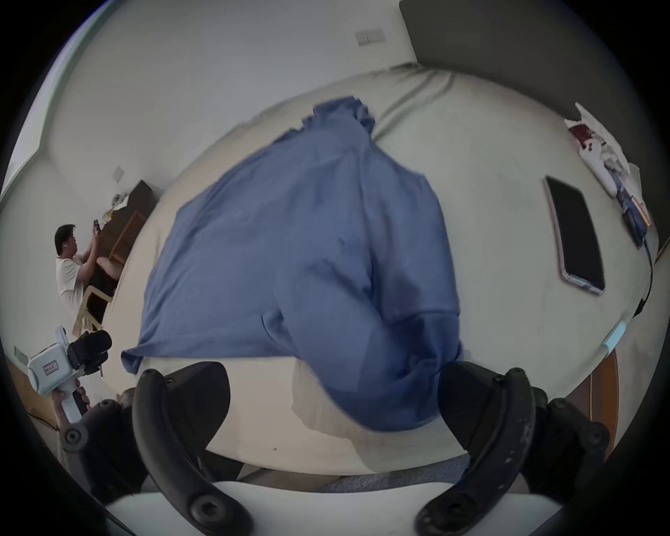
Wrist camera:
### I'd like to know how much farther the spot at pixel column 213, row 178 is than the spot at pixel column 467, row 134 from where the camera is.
30.3 cm

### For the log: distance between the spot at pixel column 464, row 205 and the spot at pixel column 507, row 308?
11.6 cm

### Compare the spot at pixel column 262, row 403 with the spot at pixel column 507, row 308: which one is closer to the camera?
the spot at pixel column 507, row 308

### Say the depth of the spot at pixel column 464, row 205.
17.8 cm

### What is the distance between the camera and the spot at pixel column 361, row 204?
20.7 cm

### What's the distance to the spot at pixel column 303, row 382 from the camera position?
16.1 cm

